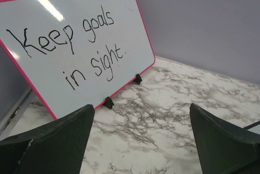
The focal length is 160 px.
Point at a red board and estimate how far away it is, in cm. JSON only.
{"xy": [76, 52], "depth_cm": 40.5}
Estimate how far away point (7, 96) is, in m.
0.41
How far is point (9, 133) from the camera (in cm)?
37.0
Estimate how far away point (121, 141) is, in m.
0.43
